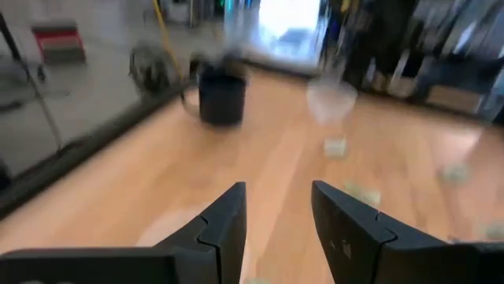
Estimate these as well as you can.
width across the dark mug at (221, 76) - 8.2cm
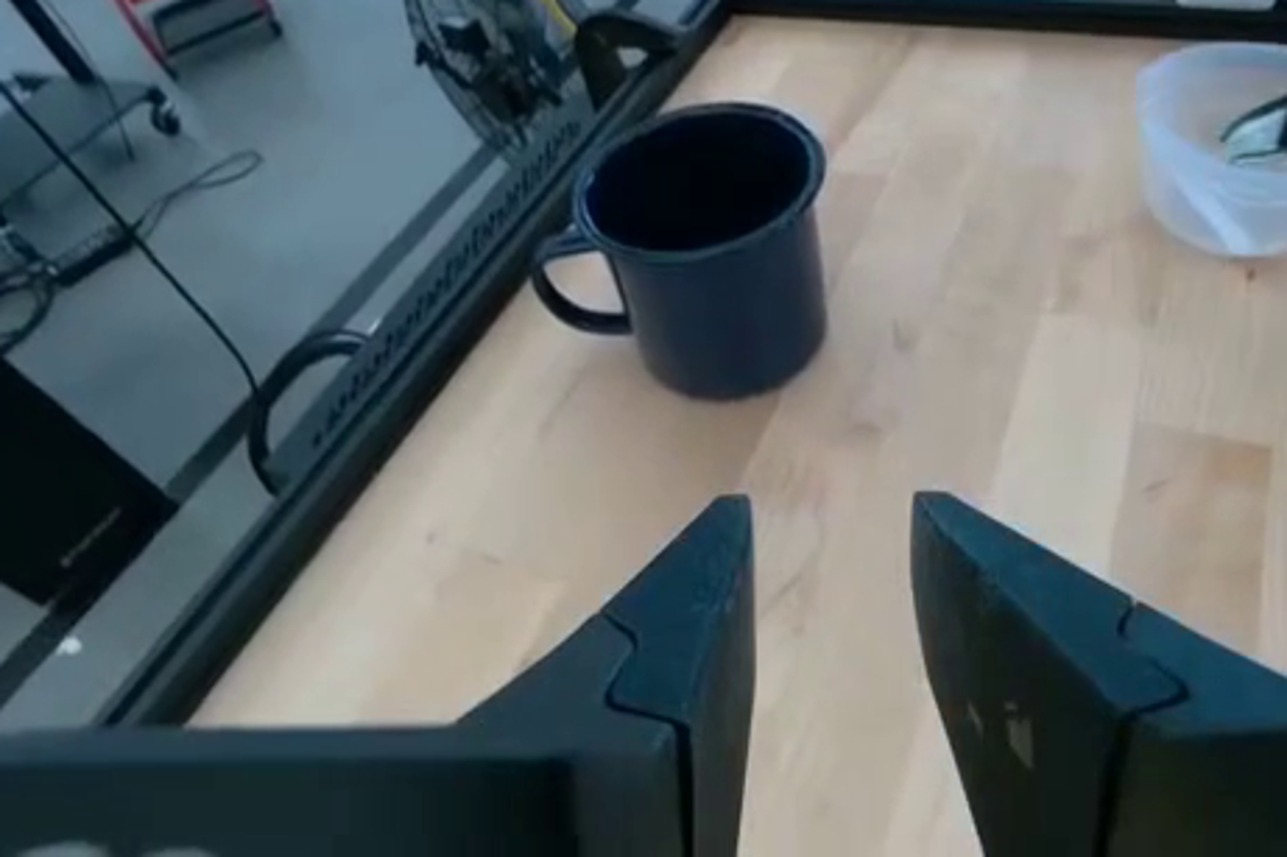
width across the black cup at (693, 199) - 11.4cm
